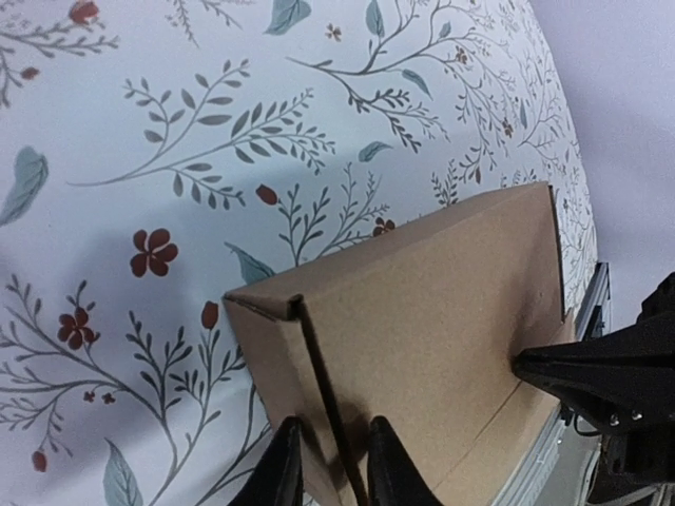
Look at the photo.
Given the paper box at (422, 306) and pixel (366, 200), return the one closer to the camera.
That's the paper box at (422, 306).
Give me the range from the camera to pixel (581, 292).
Its depth is about 0.396 m.
Estimate the depth separation of pixel (375, 208) relative to pixel (99, 53).
0.074 m more distance.
Give me the depth of pixel (170, 214).
Roughly 0.112 m from the viewpoint.
Along the viewing direction, how far away is pixel (196, 317)?
Around 0.116 m.
So how far away from us is pixel (97, 325) in this picture?
I'd estimate 0.095 m.
